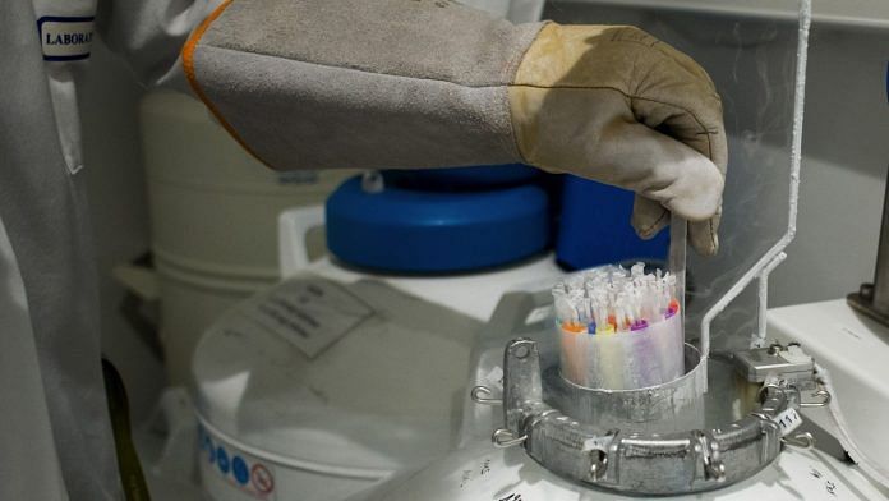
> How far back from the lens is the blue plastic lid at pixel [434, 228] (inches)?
59.6
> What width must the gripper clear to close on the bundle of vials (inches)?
4.1
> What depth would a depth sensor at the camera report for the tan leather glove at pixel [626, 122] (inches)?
41.9
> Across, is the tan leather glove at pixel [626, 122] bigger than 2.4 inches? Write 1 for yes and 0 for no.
1
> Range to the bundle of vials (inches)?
41.1
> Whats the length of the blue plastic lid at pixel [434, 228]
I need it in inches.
9.2
